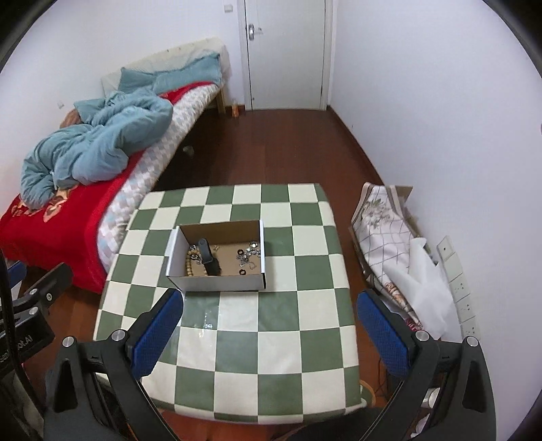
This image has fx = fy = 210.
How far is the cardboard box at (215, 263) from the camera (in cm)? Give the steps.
Real size ≈ 13.9 cm
Edge pixels: (214, 223), (216, 291)
Size in the image = √((216 - 214)² + (291 - 223)²) = 68 px
Depth = focal length · real size / size in the image = 210 · 13.9 / 68 = 42.9 cm
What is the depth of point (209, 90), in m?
1.391
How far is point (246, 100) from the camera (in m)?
2.035
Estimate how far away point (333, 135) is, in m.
1.713
